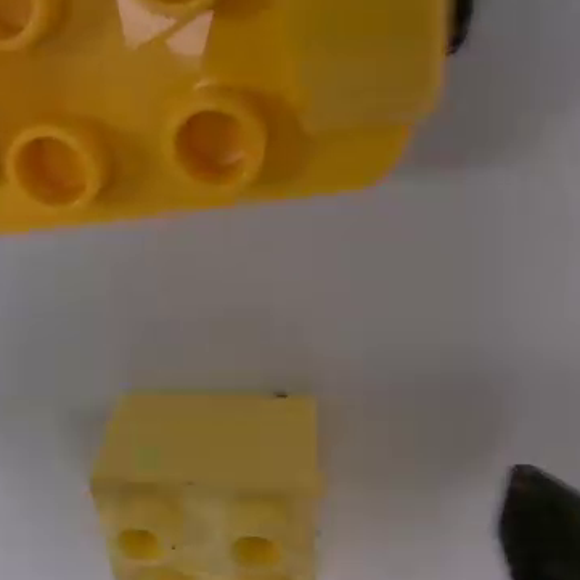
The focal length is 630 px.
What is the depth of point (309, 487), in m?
0.082
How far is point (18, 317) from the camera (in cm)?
10.1
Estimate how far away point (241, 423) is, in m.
0.093
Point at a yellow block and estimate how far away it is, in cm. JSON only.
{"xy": [206, 484], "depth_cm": 8.4}
